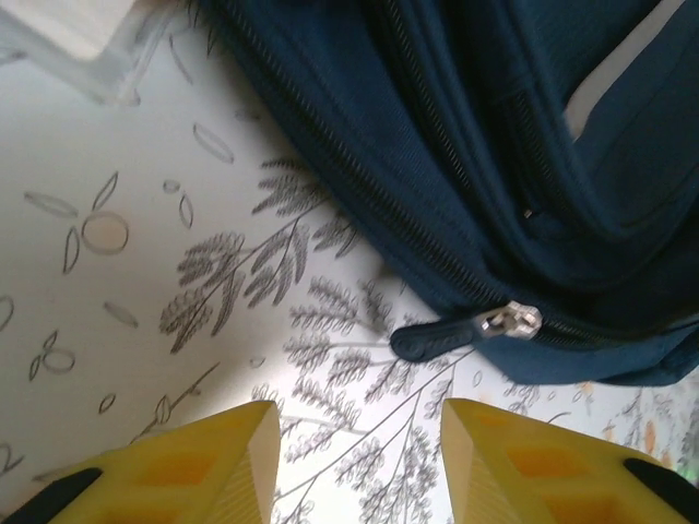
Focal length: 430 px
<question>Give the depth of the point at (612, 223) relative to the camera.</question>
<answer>around 14 cm</answer>
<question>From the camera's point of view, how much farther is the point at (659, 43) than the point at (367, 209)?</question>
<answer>around 6 cm</answer>
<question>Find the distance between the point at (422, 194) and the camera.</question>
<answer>around 11 cm</answer>
